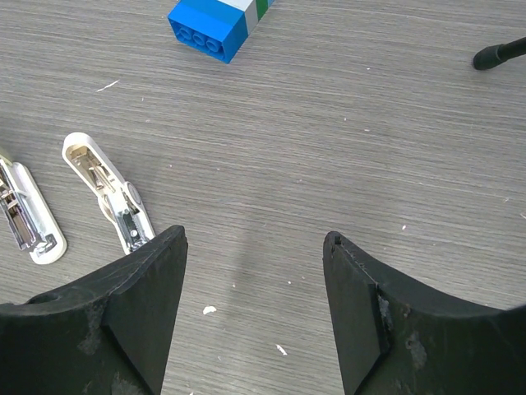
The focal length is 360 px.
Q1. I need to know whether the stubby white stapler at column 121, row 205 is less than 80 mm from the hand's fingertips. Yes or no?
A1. no

